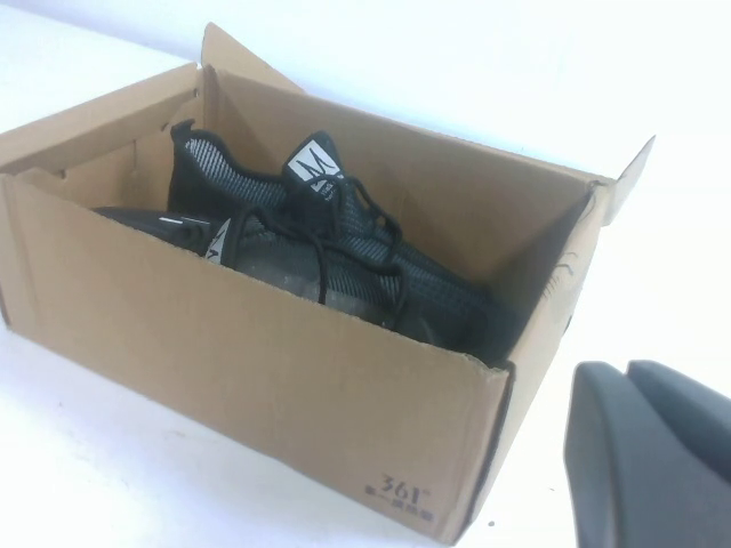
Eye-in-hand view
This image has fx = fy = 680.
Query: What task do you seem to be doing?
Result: I seem to be packing a pair of shoes into a cardboard box or taking them out of it.
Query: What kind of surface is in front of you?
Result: It is a plain, bright white surface.
Query: Distance, the box at (x=227, y=331) to the shoe at (x=330, y=250), in centimetres?
Result: 7.0
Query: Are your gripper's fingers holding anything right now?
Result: No, nothing visible.
Query: For the point at (x=346, y=156) and the point at (x=17, y=437), whose distance to the camera is larger?
Result: point at (x=346, y=156)
Query: Say how far the point at (x=611, y=78) is from the point at (x=104, y=501). Report lengths in centimetres.
Result: 59.2
